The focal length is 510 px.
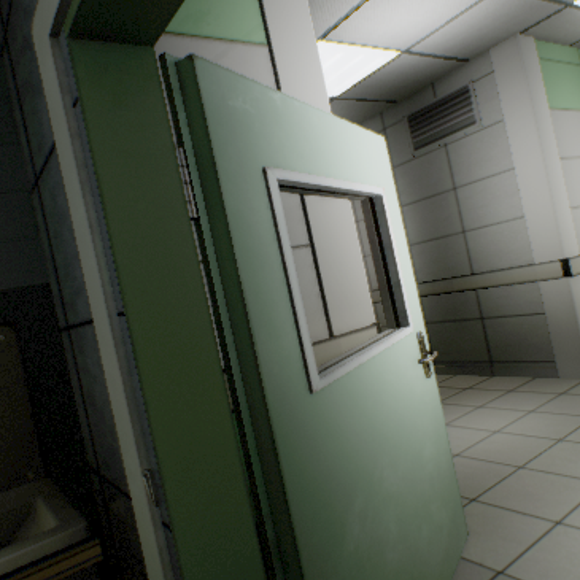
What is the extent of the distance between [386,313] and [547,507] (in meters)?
1.42

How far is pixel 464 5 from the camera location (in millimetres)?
3934

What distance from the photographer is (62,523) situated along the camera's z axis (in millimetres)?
1221

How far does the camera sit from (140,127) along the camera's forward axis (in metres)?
1.20

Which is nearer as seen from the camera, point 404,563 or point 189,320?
point 189,320

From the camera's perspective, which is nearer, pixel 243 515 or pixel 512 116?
pixel 243 515

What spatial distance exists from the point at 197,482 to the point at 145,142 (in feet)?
2.64

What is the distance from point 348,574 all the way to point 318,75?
2235 millimetres

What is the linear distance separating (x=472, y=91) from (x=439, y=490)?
14.1 feet

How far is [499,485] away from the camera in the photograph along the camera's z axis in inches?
119

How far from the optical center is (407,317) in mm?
2298

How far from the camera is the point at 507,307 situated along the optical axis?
5.28 meters

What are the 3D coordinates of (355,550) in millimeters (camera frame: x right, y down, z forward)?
(199, 789, 1544)

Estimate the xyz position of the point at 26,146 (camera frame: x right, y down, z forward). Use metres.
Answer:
(-0.88, -0.48, 1.71)

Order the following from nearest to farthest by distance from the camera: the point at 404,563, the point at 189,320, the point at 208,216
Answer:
1. the point at 189,320
2. the point at 208,216
3. the point at 404,563

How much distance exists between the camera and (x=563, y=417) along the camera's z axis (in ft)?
12.8

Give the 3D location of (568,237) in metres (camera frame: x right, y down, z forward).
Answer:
(2.65, -0.50, 4.78)

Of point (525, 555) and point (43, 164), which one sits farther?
point (525, 555)

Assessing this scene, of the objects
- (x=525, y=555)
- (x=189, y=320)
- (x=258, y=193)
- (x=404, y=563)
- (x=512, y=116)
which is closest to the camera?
(x=189, y=320)

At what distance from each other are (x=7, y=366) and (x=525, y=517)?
8.27 ft

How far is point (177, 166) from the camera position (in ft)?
4.08

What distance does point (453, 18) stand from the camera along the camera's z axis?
414cm

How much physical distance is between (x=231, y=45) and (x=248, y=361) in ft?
5.59
